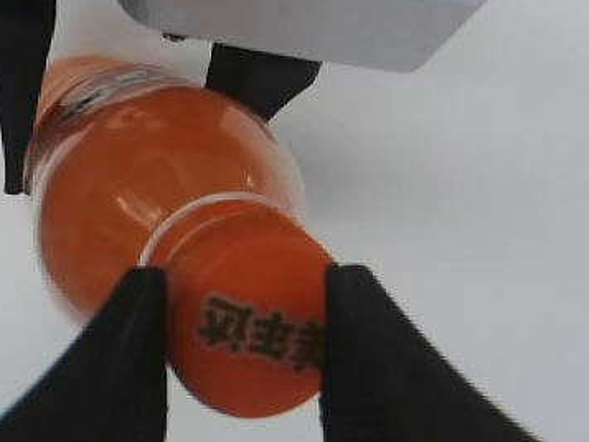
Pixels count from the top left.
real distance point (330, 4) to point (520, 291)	29.8 cm
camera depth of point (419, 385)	8.7 cm
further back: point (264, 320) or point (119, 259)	Point (119, 259)
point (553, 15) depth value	38.6 cm
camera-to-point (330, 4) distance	14.7 cm
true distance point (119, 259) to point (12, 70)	9.2 cm
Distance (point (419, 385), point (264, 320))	3.4 cm
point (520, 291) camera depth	41.6 cm
